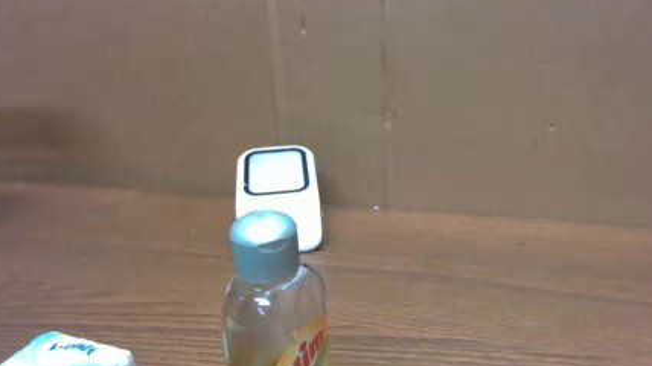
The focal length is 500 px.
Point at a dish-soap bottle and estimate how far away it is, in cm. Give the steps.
Location: (276, 328)
Endpoints: (227, 362), (328, 352)
Size in pixels = √((328 − 227)² + (362 − 352)²) = 101 px
True size ≈ 5.1 cm
Distance = focal length × true size / size in pixels = 500 × 5.1 / 101 = 25.2 cm
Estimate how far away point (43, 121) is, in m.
0.75
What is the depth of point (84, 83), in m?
0.70
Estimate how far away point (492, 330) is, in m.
0.41
